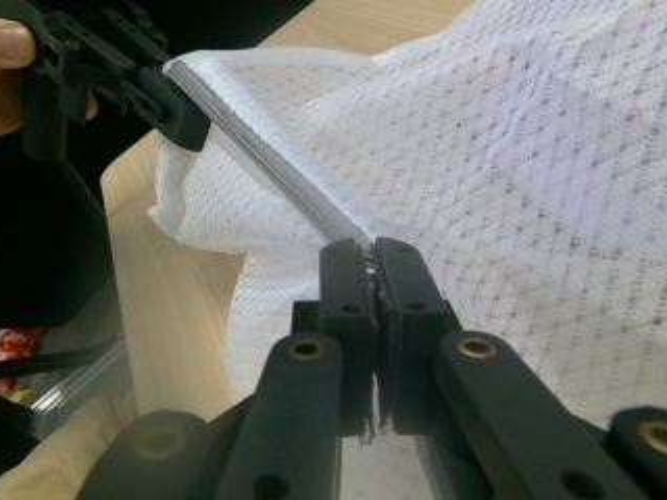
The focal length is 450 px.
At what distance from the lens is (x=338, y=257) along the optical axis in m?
0.097

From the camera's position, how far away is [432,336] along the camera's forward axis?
2.95 inches

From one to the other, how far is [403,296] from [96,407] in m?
0.321

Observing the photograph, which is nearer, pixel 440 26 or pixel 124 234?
pixel 440 26

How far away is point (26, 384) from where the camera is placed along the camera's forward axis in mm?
1543

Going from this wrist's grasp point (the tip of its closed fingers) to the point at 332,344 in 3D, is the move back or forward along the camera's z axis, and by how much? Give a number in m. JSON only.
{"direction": "back", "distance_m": 0.043}

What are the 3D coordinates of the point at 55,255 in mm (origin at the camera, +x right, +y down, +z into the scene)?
(-700, 13, 1124)

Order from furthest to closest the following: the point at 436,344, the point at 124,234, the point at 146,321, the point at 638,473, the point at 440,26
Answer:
the point at 124,234 > the point at 440,26 > the point at 146,321 > the point at 436,344 > the point at 638,473

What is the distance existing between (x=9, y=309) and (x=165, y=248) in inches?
44.60

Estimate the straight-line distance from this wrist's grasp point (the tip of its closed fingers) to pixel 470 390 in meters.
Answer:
0.056

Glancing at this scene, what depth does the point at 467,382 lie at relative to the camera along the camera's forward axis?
2.38 inches

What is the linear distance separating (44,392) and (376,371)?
1.729 meters

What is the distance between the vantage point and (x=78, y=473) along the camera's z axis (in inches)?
10.41

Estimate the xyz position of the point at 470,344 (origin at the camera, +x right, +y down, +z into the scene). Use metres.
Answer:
(0.021, 0.015, 0.070)

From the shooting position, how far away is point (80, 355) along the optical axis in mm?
1409

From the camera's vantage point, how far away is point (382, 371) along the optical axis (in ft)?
0.272

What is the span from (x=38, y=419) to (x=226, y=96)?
162.3cm

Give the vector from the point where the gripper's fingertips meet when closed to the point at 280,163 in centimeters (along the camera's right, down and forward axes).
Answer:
(-2.5, -3.5, 3.8)

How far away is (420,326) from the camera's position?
7.4 centimetres

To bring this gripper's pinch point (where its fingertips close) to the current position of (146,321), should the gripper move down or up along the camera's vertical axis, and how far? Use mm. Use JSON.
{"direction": "down", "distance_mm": 39}

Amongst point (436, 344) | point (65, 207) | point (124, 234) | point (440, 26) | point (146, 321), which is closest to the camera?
point (436, 344)

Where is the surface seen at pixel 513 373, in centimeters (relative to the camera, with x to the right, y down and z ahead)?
(2.5, 1.7, 6.2)

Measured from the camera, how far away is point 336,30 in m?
0.408

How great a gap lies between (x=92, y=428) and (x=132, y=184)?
22.4 centimetres

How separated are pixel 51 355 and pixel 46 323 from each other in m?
0.209

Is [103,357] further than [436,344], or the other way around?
[103,357]

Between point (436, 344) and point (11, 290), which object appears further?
point (11, 290)
